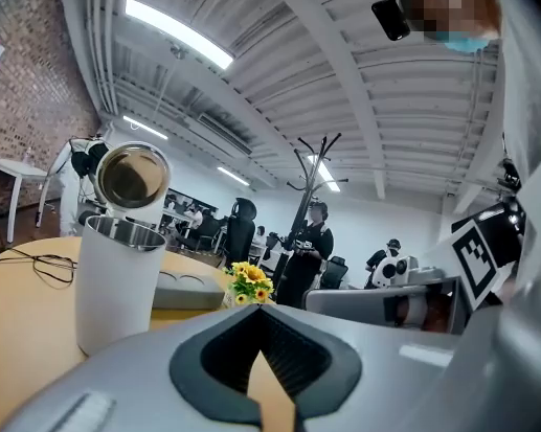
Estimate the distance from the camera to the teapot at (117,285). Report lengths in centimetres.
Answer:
about 13 centimeters
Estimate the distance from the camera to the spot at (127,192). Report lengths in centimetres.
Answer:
about 21 centimeters
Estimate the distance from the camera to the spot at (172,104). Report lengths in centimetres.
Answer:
about 257 centimeters
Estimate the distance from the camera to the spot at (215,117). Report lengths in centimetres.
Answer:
about 296 centimeters
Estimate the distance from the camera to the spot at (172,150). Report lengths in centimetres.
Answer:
about 405 centimeters
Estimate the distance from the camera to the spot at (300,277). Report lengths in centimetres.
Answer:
about 171 centimeters
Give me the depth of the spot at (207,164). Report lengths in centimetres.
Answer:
about 464 centimeters
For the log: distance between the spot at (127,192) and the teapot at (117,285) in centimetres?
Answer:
about 16 centimeters
